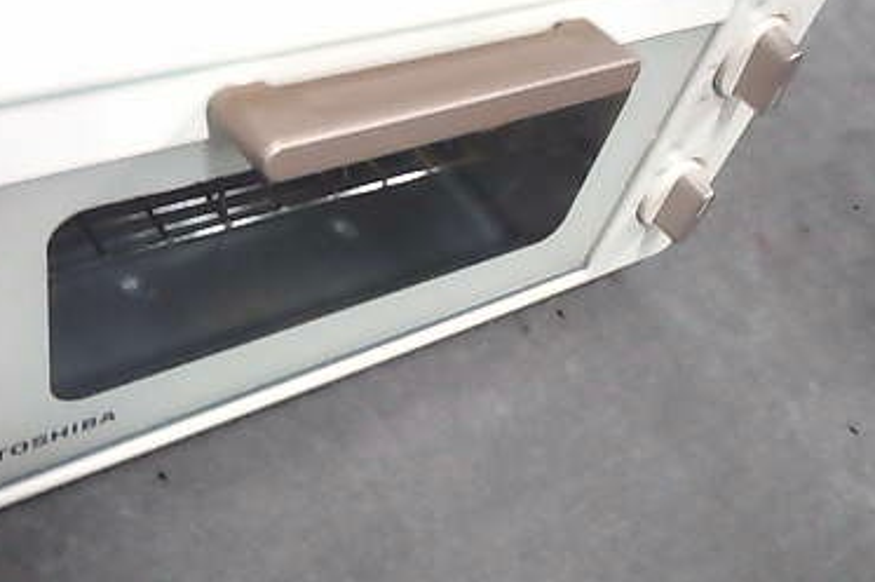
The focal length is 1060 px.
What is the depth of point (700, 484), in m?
0.498
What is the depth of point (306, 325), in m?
0.397
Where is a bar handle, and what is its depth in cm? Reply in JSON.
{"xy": [308, 127], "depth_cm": 26.5}
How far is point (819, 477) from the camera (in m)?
0.525
